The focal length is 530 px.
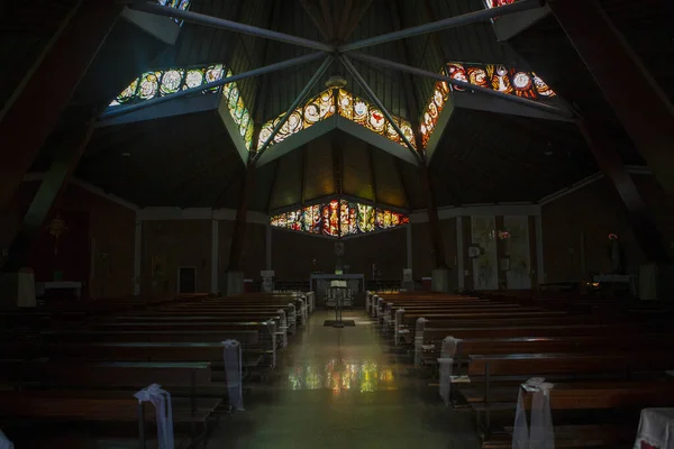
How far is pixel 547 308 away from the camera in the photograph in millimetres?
9180

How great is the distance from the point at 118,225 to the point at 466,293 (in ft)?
43.0

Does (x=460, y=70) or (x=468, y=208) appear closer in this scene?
(x=460, y=70)

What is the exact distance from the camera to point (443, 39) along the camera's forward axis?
14.9 meters

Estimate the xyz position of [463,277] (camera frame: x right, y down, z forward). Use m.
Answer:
(5.34, 2.25, 22.25)

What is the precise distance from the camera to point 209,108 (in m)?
15.0

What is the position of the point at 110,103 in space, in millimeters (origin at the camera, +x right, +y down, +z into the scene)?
(-5552, -2962, 12914)

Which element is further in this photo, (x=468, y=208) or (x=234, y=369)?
(x=468, y=208)

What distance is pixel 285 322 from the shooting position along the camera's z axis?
8.73 meters

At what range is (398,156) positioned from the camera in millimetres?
20141

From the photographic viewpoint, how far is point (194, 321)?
20.9ft

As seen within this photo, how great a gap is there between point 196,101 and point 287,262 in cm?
1148

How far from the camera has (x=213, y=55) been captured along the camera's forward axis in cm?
1488

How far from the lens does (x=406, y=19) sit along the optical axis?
17266mm

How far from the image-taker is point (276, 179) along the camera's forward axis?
2330cm

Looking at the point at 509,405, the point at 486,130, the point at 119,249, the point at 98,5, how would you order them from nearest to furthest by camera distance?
the point at 509,405
the point at 98,5
the point at 486,130
the point at 119,249

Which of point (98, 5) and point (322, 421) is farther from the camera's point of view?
point (98, 5)

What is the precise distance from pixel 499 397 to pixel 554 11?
607 centimetres

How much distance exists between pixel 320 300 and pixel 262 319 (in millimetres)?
13973

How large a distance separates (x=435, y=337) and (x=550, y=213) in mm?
17825

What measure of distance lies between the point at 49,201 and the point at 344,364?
7.96 meters

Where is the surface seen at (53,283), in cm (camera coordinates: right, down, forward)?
(-809, 168, 1502)

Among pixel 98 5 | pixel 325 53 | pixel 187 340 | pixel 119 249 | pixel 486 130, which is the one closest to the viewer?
pixel 187 340
